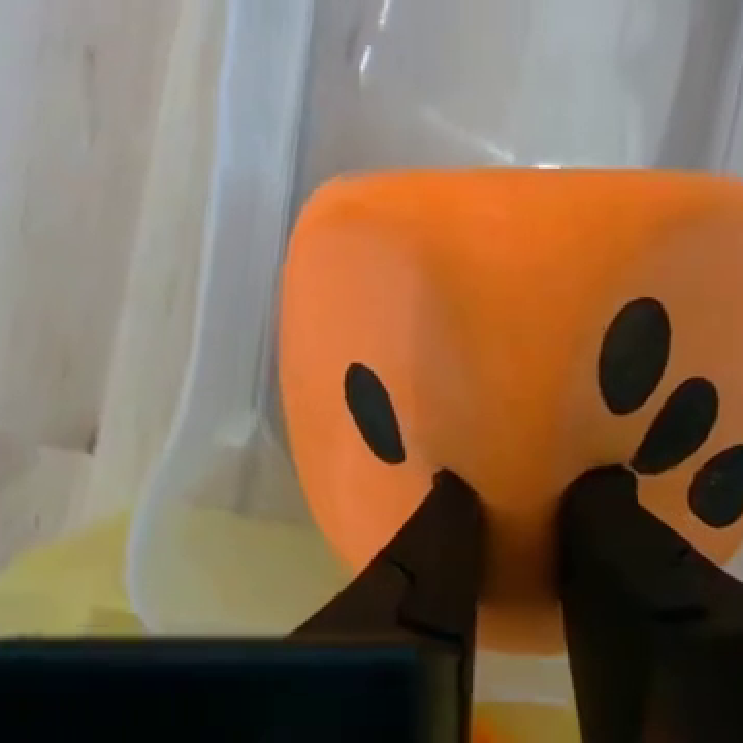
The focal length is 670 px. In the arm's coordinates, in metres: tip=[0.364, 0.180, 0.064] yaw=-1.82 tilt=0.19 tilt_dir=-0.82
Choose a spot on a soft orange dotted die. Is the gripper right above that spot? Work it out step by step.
Soft orange dotted die: pixel (543, 351)
Where the gripper would land: (453, 395)
Gap right in the image ~ 0.000 m
Gap up in the image ~ 0.027 m
Image right, in the arm's axes = (cos(yaw), sin(yaw)) = (cos(-1.82), sin(-1.82)) = (-0.247, -0.969)
Image up, in the arm's axes = (-sin(yaw), cos(yaw)) = (0.969, -0.247)
Move = gap right * image right + gap up * image up = 0.000 * (-0.247, -0.969) + 0.027 * (0.969, -0.247) = (0.026, -0.007) m
Target = tip + move = (0.364, 0.180) + (0.026, -0.007) = (0.390, 0.173) m
Distance to move = sqrt(0.026**2 + (-0.007)**2) = 0.027 m
Lined up (within 0.02 m)? 0.027 >= 0.02, so no
